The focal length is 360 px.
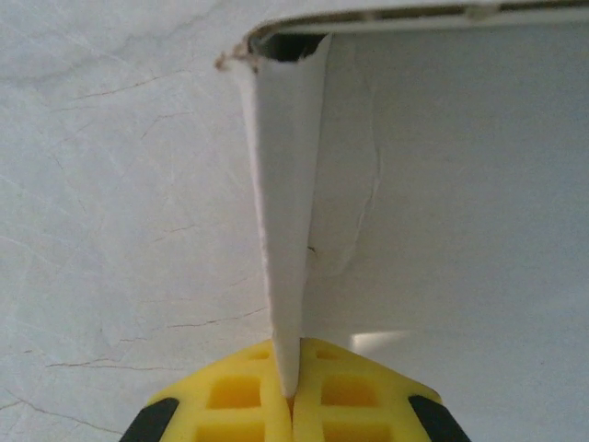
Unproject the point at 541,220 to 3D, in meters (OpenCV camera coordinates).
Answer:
(0.089, -0.001, 0.126)

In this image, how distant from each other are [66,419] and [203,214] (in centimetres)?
8.8

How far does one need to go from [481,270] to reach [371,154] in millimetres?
56

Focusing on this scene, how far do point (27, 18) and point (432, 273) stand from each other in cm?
17.7

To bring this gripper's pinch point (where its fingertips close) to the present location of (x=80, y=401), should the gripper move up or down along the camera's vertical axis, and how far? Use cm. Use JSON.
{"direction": "down", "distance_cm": 2.9}

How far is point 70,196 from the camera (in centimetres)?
13.1

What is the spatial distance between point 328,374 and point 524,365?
9.3 centimetres

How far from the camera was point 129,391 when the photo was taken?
0.127 metres

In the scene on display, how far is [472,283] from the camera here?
0.413ft

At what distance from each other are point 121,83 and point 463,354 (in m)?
0.157

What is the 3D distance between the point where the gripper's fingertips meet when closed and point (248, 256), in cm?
4.5

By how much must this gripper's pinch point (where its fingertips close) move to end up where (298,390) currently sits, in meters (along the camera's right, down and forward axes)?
(0.001, -0.005, -0.027)

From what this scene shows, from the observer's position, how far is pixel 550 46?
129 mm

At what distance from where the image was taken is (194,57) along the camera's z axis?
0.132 meters

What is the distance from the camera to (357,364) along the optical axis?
0.075m

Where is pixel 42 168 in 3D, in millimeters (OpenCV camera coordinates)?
(-91, -20, 132)

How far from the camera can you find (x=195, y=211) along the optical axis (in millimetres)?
130

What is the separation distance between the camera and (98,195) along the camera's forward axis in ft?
0.430

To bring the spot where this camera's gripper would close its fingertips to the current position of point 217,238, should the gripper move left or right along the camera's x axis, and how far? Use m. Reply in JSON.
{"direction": "left", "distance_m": 0.026}

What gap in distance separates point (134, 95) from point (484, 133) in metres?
0.128

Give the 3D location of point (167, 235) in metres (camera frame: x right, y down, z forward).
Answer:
(-0.044, 0.005, 0.130)

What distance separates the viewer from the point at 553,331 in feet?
0.408
